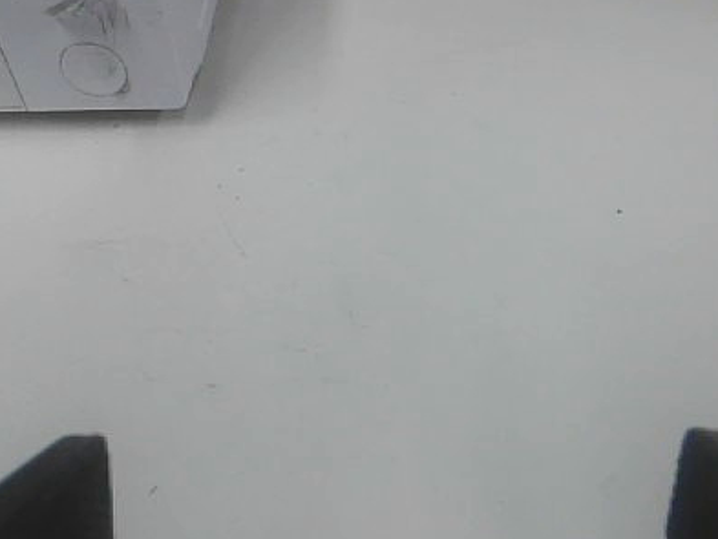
Prompt: In terms of distance from the camera, by what margin does the spot at (94, 147) exceed the spot at (492, 346) (mm)?
Response: ~105 millimeters

Prompt: How much distance separates the camera from the spot at (10, 19) (mm)?
Response: ~483 millimeters

Prompt: Estimate how far from the lens the spot at (53, 227) is. I need it in mm.
Response: ~494 millimeters

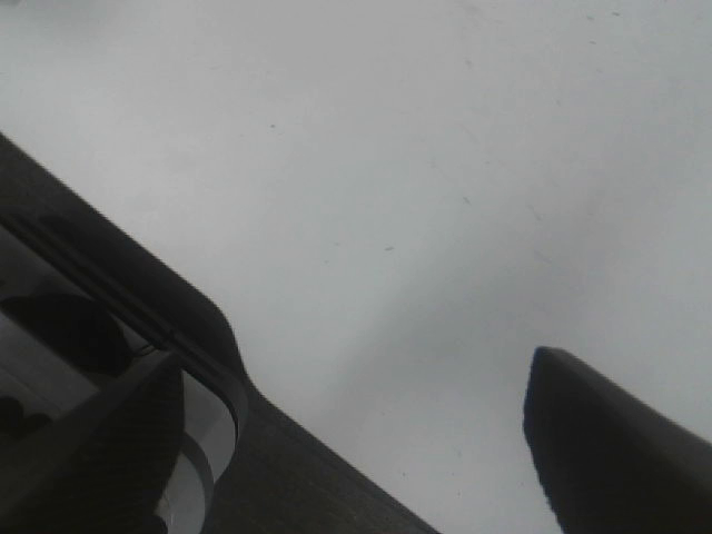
Prompt: How much distance separates the camera from the spot at (50, 471) (mm)?
Response: ~73 millimeters

Prompt: Estimate how far from the lens the spot at (482, 267) is. I need it in mm.
Response: ~333 millimeters

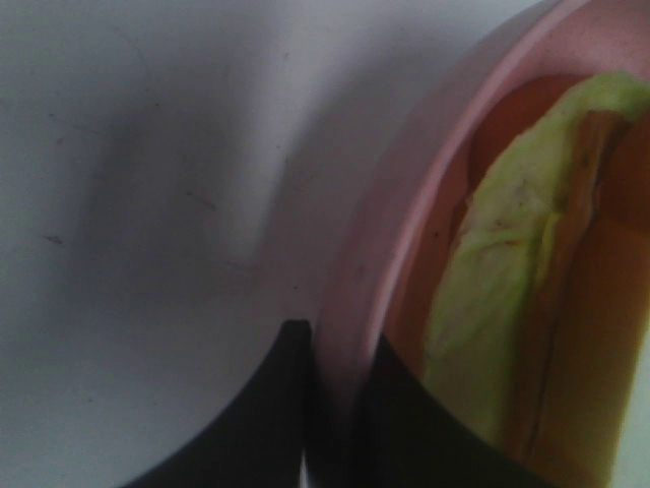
Prompt: How much distance separates the camera from the spot at (229, 129) (mm)?
Response: ~161 millimeters

Prompt: Estimate how far from the lens the spot at (258, 283) is. I need it in mm.
Response: ~175 millimeters

